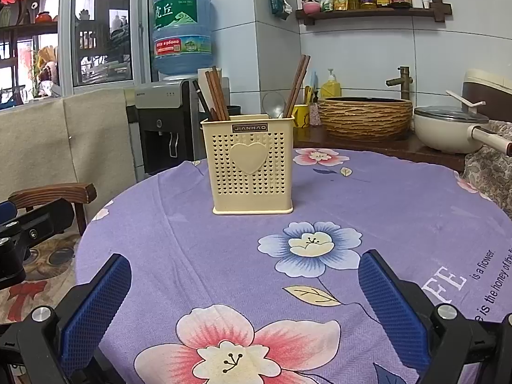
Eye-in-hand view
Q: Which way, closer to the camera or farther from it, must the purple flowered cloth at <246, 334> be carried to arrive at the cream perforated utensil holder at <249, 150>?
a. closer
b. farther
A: b
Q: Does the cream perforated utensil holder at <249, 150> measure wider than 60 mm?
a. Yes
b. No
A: a
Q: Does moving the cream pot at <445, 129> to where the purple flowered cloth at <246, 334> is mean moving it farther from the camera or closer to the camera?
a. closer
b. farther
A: a
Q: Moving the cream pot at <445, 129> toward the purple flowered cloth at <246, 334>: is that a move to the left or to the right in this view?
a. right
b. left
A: b
